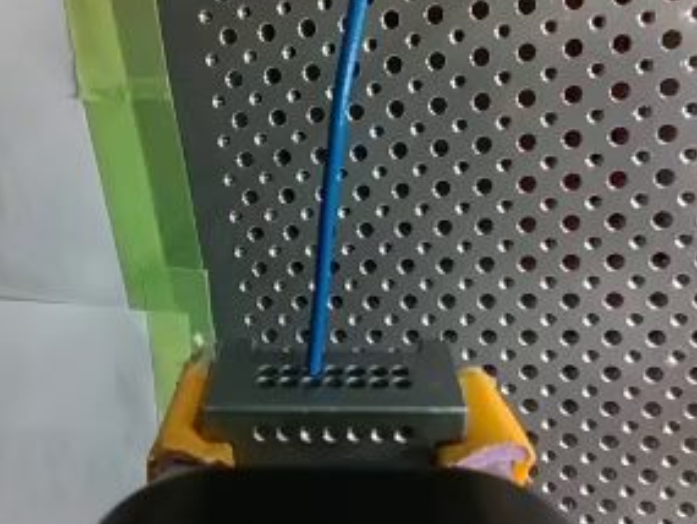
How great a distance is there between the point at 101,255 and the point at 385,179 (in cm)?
17.1

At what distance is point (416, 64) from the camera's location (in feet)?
1.149

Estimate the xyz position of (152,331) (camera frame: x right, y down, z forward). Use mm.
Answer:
(-115, 41, 429)

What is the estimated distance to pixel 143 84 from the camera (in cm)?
38.0

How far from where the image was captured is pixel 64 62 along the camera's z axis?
38.5 centimetres

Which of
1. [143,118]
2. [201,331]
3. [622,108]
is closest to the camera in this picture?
[622,108]

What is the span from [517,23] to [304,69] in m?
0.101

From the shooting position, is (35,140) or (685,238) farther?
(35,140)

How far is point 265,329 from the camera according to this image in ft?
1.353

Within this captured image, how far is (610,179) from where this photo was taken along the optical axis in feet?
1.160

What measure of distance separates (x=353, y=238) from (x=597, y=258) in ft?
0.396

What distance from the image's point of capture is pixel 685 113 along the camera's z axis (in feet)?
1.103

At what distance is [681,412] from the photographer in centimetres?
38.1

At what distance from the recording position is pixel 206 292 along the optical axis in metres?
0.413

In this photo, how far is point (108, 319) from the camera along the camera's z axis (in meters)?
0.433

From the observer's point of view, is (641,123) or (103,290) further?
(103,290)

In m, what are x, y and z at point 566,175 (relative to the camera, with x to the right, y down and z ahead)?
(0.103, -0.041, 0.353)

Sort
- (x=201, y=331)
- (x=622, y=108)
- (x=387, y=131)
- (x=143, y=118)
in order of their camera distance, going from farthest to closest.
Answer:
(x=201, y=331), (x=143, y=118), (x=387, y=131), (x=622, y=108)

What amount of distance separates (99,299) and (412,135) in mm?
208

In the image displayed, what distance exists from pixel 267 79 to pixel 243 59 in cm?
1.5

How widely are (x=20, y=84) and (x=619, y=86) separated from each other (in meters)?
0.304

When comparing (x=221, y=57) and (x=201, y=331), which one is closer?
(x=221, y=57)

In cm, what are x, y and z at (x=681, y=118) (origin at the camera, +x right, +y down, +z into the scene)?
(14.7, -6.3, 33.6)
